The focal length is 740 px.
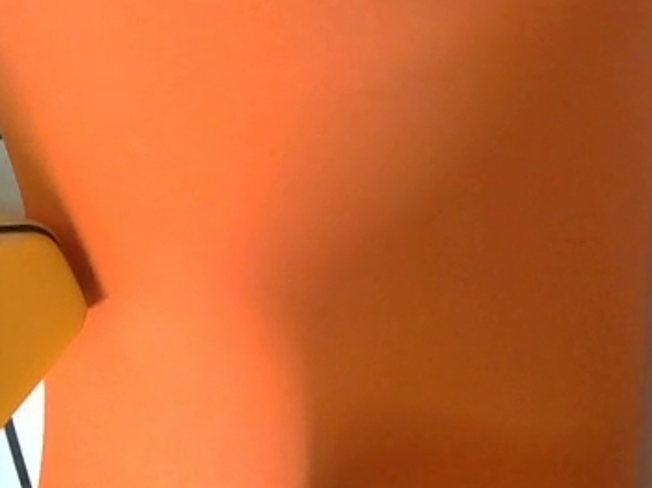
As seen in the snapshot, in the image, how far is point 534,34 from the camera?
65 millimetres

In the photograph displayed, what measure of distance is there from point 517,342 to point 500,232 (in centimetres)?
1.1

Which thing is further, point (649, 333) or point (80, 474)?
point (80, 474)

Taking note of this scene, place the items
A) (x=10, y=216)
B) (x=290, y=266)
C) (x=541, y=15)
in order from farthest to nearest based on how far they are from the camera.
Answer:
(x=10, y=216), (x=290, y=266), (x=541, y=15)

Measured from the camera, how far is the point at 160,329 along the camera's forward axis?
0.337 feet

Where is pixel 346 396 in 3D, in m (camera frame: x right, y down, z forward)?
(0.002, 0.018, 0.087)

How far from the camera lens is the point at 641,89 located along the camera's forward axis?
0.200 ft

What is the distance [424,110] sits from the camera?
73 millimetres

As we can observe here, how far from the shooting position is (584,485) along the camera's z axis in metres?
0.072

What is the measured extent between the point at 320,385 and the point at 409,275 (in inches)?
0.78

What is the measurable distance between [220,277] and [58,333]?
2.7cm

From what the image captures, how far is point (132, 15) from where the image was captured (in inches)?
3.60

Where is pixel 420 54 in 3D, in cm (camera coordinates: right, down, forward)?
(0.9, -1.8, 7.1)

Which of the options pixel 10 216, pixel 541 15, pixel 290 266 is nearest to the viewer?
pixel 541 15

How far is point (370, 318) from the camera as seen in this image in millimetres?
83

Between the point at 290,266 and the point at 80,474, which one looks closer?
the point at 290,266

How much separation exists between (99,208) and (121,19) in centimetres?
2.7

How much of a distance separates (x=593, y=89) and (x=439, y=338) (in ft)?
0.097

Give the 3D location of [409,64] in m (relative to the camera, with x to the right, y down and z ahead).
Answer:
(0.008, -0.017, 0.072)

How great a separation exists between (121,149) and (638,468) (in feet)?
0.238

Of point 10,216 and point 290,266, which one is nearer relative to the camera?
point 290,266

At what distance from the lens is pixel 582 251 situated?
6.7 cm

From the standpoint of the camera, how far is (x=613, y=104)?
0.063m
